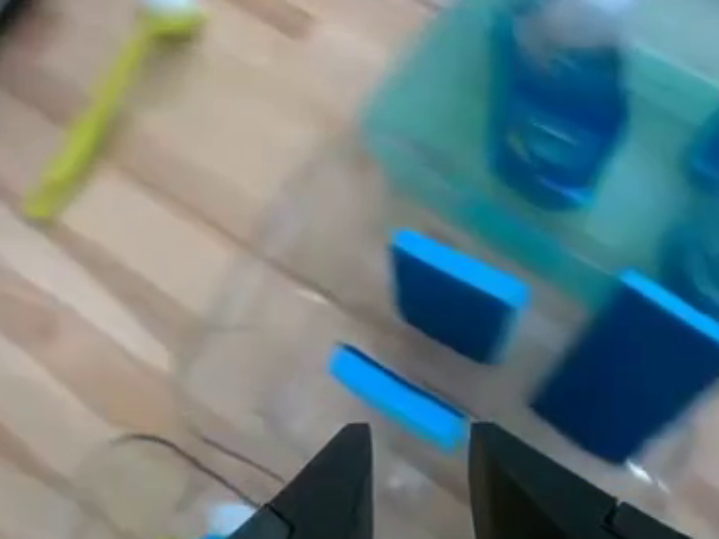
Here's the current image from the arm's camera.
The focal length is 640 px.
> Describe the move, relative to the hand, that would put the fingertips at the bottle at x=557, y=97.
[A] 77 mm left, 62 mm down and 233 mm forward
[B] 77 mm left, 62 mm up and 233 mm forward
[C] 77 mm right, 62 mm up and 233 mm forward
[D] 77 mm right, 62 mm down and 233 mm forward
C
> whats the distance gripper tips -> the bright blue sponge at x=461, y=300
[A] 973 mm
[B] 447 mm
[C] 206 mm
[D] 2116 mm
C
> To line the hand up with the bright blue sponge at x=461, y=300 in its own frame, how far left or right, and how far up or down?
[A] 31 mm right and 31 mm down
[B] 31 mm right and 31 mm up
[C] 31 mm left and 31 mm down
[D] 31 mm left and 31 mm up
A
